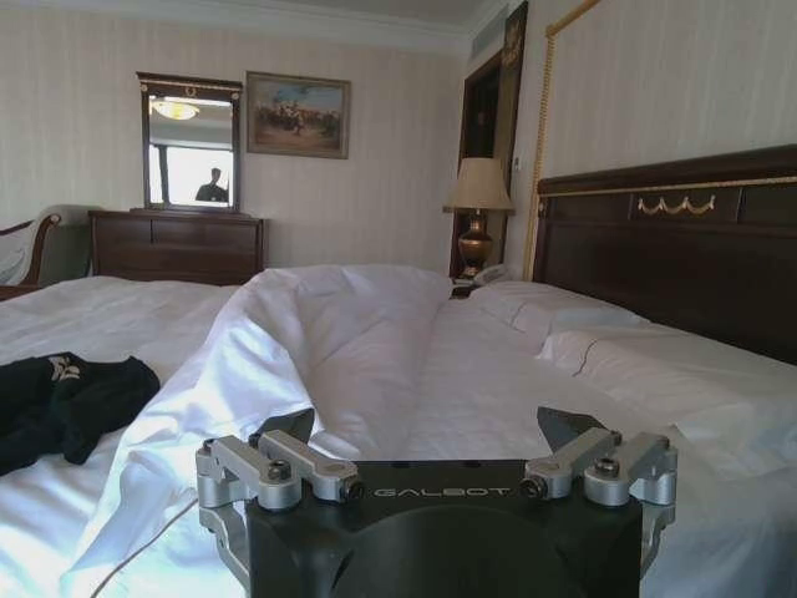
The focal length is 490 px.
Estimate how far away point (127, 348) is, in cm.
112.7
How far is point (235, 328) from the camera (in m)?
0.535
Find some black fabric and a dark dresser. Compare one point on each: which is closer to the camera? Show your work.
Black fabric: at (62, 401), depth ≈ 71.4 cm
Dark dresser: at (137, 243), depth ≈ 337.8 cm
Depths: 71.4 < 337.8
Closer to the camera: black fabric
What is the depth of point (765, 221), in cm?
127.4
